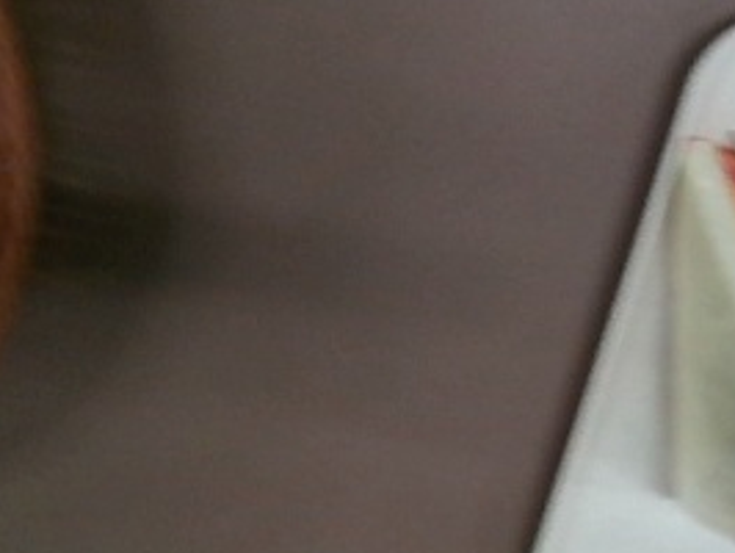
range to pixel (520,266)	38.2 cm
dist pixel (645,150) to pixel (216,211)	15.1 cm
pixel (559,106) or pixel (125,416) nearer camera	pixel (559,106)
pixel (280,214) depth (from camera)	38.0 cm
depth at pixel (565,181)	36.8 cm
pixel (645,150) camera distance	36.2 cm
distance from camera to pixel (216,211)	38.1 cm
